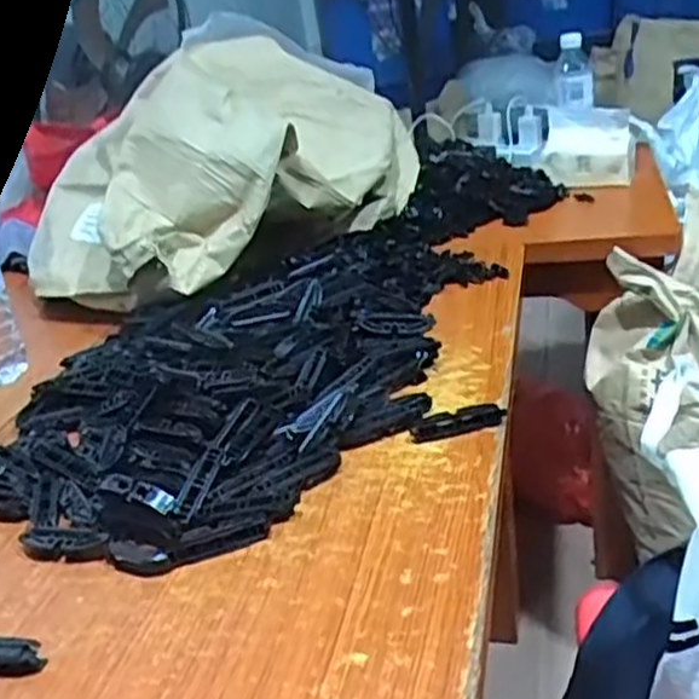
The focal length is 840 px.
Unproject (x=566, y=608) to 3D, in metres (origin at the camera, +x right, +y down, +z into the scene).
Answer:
(0.343, 0.410, 1.330)

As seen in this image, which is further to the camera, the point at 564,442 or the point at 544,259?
the point at 564,442

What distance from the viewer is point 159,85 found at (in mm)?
1060

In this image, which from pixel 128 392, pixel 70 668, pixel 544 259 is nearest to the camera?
pixel 70 668

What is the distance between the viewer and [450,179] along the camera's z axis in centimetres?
121.5

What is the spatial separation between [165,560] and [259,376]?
0.22m

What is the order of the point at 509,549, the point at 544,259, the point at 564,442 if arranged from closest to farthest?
the point at 544,259 < the point at 509,549 < the point at 564,442

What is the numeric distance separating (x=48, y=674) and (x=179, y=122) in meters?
0.71

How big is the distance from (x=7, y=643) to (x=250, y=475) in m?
0.21

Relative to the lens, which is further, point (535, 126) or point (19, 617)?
point (535, 126)

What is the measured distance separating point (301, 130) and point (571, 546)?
79.2cm

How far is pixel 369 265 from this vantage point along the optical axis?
39.58 inches

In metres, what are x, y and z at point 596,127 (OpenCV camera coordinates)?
(0.374, -0.336, 1.256)

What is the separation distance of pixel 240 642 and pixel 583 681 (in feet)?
1.07

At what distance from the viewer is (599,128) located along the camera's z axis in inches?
49.21

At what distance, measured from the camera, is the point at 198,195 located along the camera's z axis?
992 millimetres

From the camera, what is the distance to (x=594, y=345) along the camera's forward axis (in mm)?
1056

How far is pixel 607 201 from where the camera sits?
3.956ft

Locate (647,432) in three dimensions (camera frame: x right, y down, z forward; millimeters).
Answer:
(207, 58, 582)

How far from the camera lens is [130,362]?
0.85 m

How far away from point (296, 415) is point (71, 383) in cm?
25.0

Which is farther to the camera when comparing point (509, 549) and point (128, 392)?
point (509, 549)

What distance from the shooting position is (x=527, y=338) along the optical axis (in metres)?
1.99
